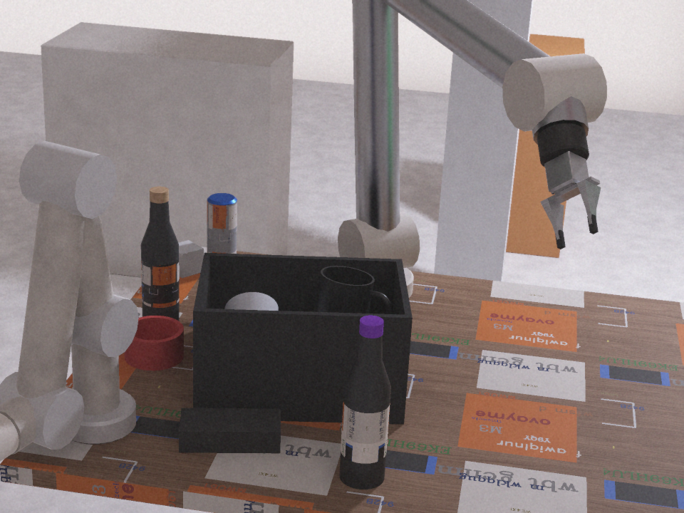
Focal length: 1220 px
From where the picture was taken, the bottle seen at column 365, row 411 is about one hundred fifty-four centimetres away.
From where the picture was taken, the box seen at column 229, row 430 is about one hundred sixty-four centimetres away.
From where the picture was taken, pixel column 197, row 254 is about two hundred sixteen centimetres away.
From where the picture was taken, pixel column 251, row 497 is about one hundred fifty-six centimetres away.
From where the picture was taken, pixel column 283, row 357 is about one hundred sixty-nine centimetres away.
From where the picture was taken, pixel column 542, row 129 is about one hundred sixty-seven centimetres away.
